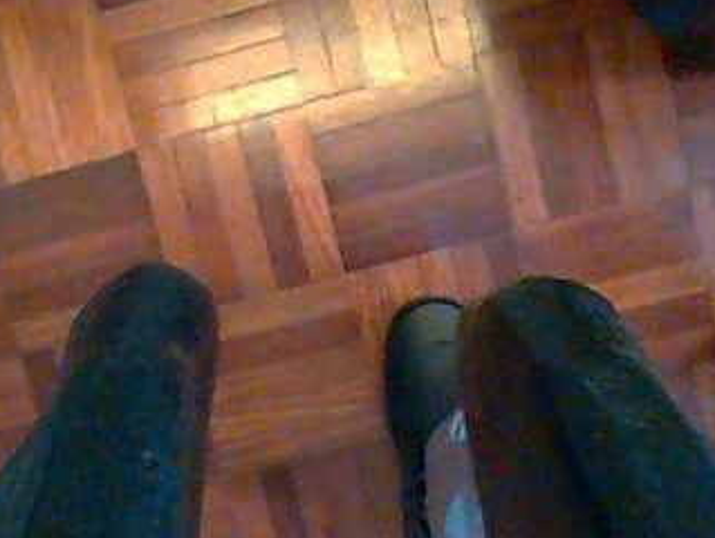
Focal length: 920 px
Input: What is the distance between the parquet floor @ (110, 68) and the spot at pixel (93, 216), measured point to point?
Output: 4.1 inches
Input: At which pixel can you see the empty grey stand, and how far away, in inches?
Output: Empty grey stand not visible
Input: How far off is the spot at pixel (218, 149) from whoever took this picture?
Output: 25.0 inches
